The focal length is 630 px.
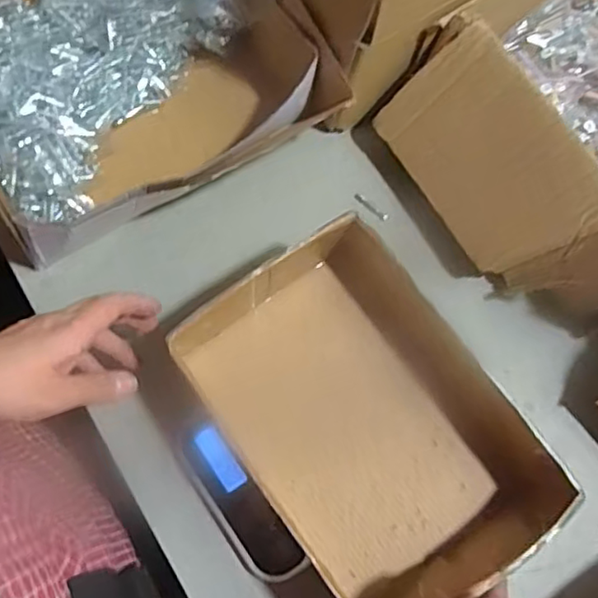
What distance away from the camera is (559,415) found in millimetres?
558

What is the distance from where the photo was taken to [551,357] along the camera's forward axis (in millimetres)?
567

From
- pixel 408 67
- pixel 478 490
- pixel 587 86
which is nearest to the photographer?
pixel 478 490

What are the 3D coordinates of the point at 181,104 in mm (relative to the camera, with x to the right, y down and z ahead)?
(-113, -185, 589)

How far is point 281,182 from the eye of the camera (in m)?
0.581

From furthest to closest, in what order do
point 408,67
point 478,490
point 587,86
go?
1. point 587,86
2. point 408,67
3. point 478,490

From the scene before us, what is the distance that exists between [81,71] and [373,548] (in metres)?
0.461

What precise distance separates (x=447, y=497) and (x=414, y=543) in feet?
0.139

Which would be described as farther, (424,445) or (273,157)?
(273,157)

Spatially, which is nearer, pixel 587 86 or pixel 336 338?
pixel 336 338

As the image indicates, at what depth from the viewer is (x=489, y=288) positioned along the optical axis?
0.582 metres

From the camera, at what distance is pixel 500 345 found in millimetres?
562

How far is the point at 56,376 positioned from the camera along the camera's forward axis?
1.227 feet

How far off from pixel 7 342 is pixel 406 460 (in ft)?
1.013

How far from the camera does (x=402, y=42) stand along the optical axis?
52.4 cm

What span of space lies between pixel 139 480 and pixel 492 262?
1.129 feet

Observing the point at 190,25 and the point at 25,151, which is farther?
the point at 190,25

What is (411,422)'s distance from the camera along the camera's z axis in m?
0.507

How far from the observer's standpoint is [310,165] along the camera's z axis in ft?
1.923

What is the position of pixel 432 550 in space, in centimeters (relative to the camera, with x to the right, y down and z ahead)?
(9.6, 18.6, 47.6)

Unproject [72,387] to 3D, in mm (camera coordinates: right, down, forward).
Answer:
(-145, 57, 384)

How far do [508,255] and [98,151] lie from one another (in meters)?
0.365

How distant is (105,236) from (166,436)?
0.188m
